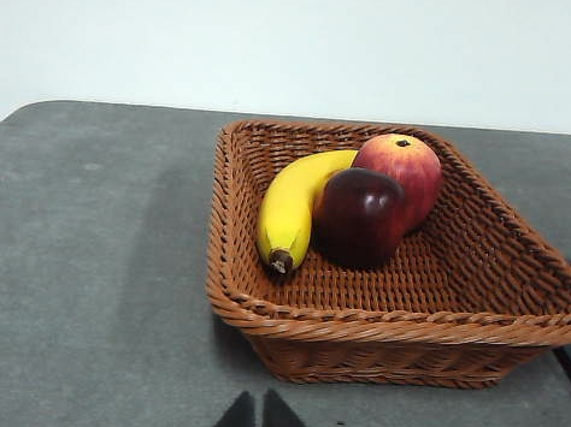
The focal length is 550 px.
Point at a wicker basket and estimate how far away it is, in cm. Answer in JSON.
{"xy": [474, 296], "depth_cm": 35.2}
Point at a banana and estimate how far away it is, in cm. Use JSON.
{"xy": [283, 232], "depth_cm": 34.6}
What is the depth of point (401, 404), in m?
0.293
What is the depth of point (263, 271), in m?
0.363
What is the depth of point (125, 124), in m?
0.654
